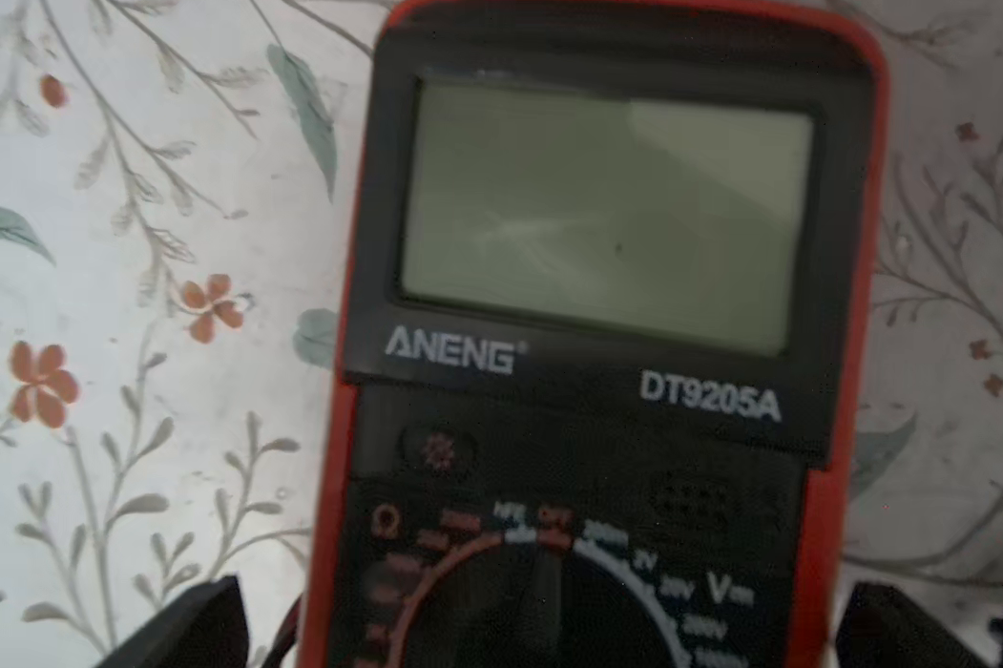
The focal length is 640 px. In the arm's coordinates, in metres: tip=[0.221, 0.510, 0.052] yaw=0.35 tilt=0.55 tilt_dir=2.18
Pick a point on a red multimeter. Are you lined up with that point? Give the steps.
Red multimeter: pixel (586, 472)
Going straight down, the gripper lands at: (555, 611)
Gap right in the image ≈ 0.004 m
Gap up in the image ≈ 0.020 m
Image right, in the arm's axes = (cos(yaw), sin(yaw)) = (cos(0.35), sin(0.35)) = (0.939, 0.343)
Image up, in the arm's axes = (-sin(yaw), cos(yaw)) = (-0.343, 0.939)
Move = gap right * image right + gap up * image up = 0.004 * (0.939, 0.343) + 0.020 * (-0.343, 0.939) = (-0.003, 0.020) m
New position = tip + move = (0.221, 0.510) + (-0.003, 0.020) = (0.218, 0.530) m
Length of the move = sqrt((-0.003)^2 + 0.020^2) = 0.02022 m
Lined up (within 0.02 m)? 0.02022 >= 0.02, so no
